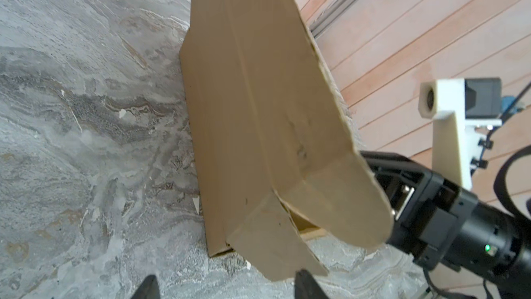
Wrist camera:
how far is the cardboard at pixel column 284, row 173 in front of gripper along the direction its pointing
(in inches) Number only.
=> 1.4
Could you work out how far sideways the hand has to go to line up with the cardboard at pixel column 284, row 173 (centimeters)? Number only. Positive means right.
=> 2.6
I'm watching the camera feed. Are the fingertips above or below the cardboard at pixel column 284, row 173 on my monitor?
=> below
